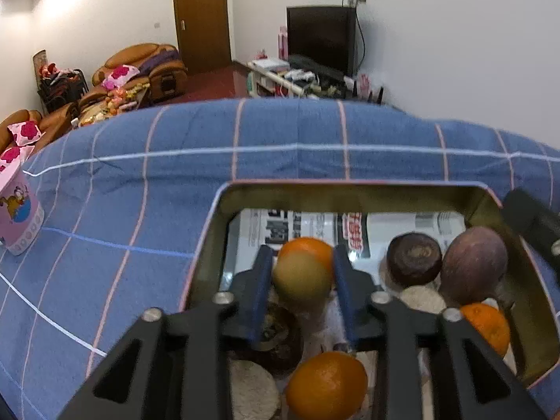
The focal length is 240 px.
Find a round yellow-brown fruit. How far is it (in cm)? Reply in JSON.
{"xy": [300, 279], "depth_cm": 9.9}
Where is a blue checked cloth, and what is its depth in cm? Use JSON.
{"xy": [125, 190], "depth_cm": 18.9}
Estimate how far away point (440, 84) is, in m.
0.93
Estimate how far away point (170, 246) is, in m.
0.16
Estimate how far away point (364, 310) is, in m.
0.07
